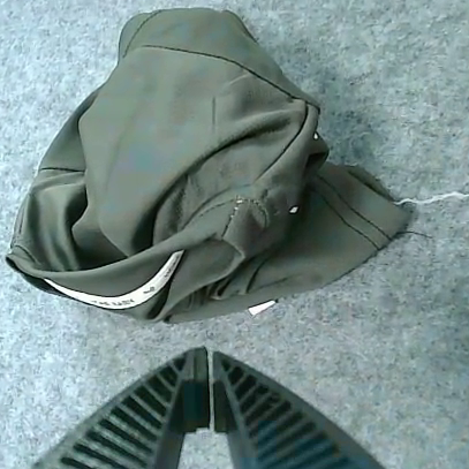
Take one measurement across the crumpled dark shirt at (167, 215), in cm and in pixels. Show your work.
True size ~ 13.2 cm
Edge pixels: (76, 300), (303, 92)
Size in the image = sqrt((303 - 76)**2 + (300 - 92)**2) = 308 px
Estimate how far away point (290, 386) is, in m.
0.241
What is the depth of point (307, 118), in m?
0.199
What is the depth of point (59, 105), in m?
0.335
